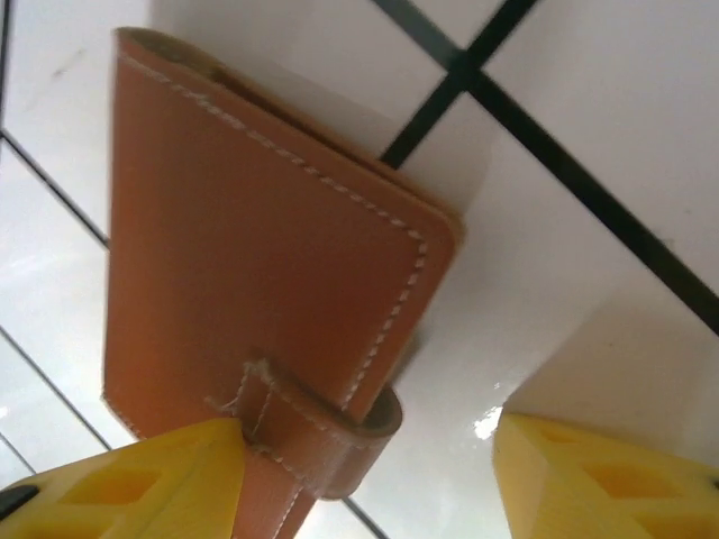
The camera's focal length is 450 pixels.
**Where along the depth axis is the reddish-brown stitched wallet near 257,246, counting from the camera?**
Around 79 millimetres

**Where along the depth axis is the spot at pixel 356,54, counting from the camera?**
Around 75 millimetres

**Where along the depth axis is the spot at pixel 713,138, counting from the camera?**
Around 58 millimetres

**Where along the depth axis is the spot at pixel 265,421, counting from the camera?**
Around 89 millimetres

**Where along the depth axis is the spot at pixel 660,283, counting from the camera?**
Around 68 millimetres

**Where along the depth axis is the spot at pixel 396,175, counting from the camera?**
Around 78 millimetres

